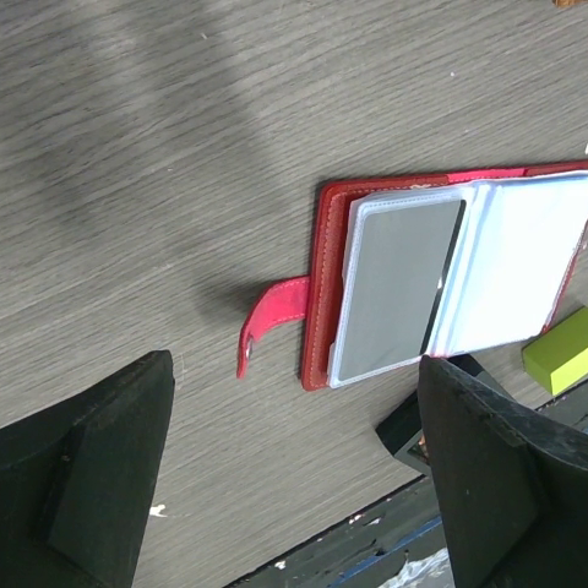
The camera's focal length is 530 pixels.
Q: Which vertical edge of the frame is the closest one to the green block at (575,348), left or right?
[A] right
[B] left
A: [A]
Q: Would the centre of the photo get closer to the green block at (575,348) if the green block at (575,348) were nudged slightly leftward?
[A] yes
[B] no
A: [A]
